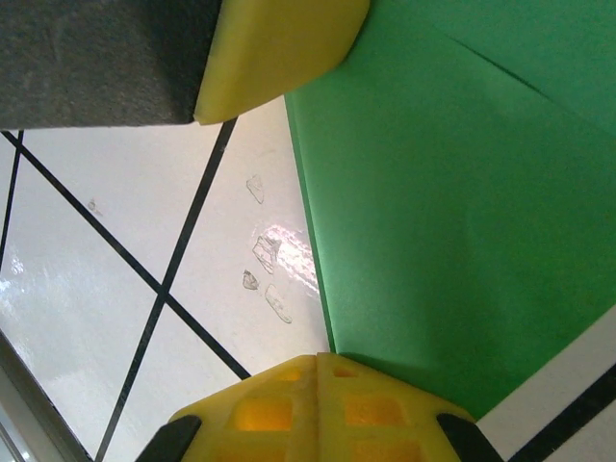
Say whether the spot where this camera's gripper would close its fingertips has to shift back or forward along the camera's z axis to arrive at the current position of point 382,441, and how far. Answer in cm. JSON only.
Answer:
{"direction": "back", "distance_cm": 3.6}

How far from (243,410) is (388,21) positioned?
81 millimetres

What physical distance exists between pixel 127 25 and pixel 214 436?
0.197 feet

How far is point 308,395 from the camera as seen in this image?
70mm

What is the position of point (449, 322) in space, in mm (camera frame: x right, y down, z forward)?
(29, 18, 78)

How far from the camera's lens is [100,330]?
0.148 metres

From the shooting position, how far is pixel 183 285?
12.0 centimetres

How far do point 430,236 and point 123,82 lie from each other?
6.1 cm

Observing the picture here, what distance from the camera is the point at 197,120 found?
0.205ft

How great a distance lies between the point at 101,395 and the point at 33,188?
3.60 inches

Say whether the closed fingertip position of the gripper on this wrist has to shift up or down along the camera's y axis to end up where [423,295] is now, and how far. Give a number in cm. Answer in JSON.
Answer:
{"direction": "up", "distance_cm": 2.2}

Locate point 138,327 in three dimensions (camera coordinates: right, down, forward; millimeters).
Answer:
(-61, 33, 135)

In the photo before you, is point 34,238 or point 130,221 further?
point 34,238

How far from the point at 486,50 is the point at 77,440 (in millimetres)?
217

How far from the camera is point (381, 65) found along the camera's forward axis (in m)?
0.078

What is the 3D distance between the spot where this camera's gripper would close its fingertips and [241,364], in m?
0.029

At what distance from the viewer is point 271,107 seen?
0.095 m

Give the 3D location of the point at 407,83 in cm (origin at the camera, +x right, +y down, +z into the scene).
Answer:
(2.0, -3.1, 7.6)

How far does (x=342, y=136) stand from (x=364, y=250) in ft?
0.085

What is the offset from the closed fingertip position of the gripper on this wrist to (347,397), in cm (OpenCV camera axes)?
(0.5, -0.4, -2.3)

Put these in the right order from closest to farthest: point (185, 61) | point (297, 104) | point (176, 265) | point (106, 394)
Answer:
point (185, 61) < point (297, 104) < point (176, 265) < point (106, 394)

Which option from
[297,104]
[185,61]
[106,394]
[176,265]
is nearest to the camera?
[185,61]

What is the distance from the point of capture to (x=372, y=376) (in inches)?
3.00

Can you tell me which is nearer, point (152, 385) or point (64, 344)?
point (152, 385)

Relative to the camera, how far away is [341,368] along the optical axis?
0.082m

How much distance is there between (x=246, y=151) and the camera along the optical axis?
0.329 feet

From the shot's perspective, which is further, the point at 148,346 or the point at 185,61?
the point at 148,346
